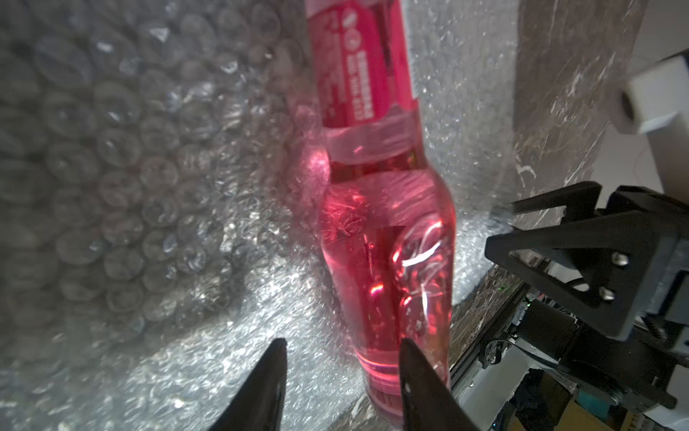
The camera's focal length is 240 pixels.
Tell me the sideways distance I'd have to cover to line up with the bubble wrap seen at (163, 157).
A) 55 mm left B) 55 mm right
=> A
I want to point straight at the bubble wrap seen at (163, 157). In my camera view, up or down?
A) up B) down
=> A
How far must you still advance to be level with the bubble wrap seen at (163, 157), in millimetres?
=> 11 mm
